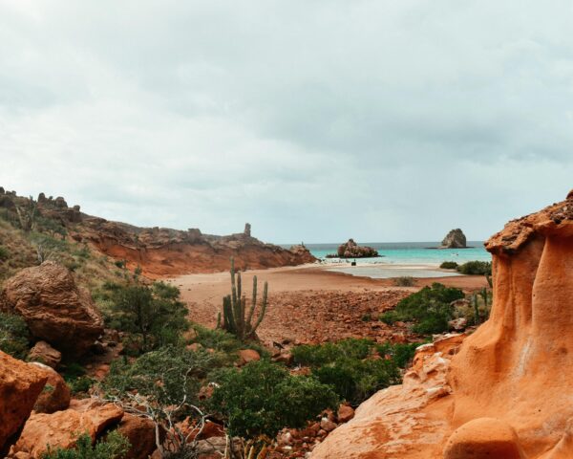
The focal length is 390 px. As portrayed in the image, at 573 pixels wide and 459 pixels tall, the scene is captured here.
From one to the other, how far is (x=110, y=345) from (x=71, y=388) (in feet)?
12.9

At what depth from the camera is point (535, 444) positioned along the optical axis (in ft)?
10.00

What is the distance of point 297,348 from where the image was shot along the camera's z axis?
1187 cm

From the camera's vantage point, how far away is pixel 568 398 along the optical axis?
312cm

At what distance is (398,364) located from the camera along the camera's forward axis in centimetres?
1000

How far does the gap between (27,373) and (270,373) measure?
400 centimetres

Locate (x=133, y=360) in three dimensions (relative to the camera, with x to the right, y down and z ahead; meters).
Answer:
(-4.20, 3.58, 10.66)

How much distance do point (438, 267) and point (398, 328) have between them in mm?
37990

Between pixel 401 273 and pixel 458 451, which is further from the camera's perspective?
pixel 401 273

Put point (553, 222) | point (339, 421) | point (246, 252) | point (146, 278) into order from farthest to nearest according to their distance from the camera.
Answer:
point (246, 252), point (146, 278), point (339, 421), point (553, 222)

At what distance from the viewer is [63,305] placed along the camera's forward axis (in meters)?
9.74

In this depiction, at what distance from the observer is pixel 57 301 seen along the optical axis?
32.0 ft

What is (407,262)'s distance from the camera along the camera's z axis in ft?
214

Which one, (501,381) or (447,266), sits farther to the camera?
(447,266)

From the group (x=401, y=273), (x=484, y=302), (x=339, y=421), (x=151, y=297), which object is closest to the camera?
(x=339, y=421)

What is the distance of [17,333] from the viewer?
9.00 metres

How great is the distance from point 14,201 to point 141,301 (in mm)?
35247

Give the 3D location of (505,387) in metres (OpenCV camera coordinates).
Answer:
(2.08, 1.50, 3.70)

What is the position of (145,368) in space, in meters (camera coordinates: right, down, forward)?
(-2.60, 2.57, 7.18)

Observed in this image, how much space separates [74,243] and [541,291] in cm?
3450

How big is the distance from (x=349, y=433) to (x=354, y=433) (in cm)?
7

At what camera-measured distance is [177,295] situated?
16281 mm

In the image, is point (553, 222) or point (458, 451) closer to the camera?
point (458, 451)
